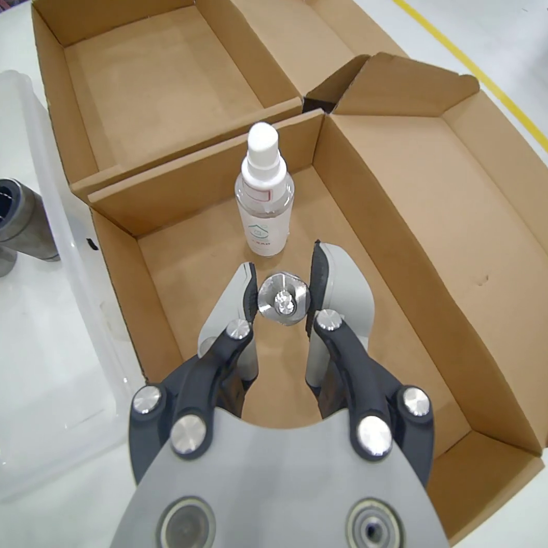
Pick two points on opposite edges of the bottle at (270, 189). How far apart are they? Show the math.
True span ≈ 3.8 cm
Opposite edges: (235, 189), (293, 189)
Span in pixels = 293 - 235 = 58 px
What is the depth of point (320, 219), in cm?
26.1
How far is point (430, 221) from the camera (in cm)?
20.4
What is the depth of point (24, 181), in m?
0.253
